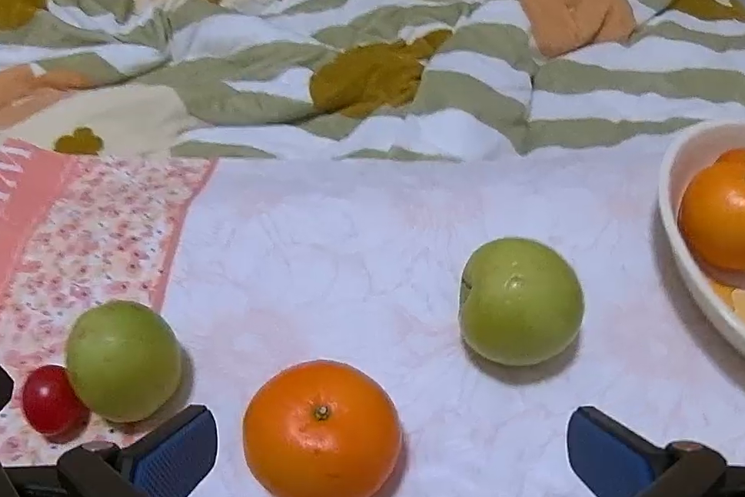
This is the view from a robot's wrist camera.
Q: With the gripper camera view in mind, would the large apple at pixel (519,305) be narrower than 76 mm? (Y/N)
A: Y
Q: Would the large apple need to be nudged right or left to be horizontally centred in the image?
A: left
